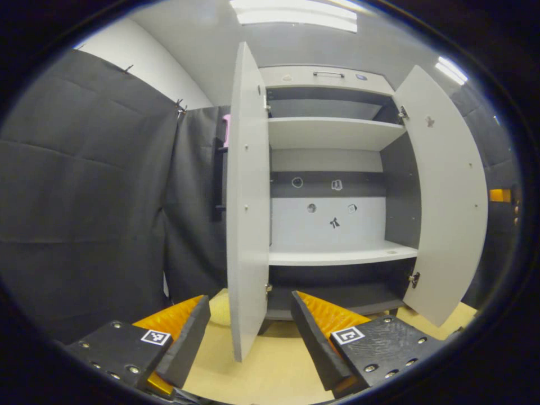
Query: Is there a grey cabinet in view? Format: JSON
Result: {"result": true}
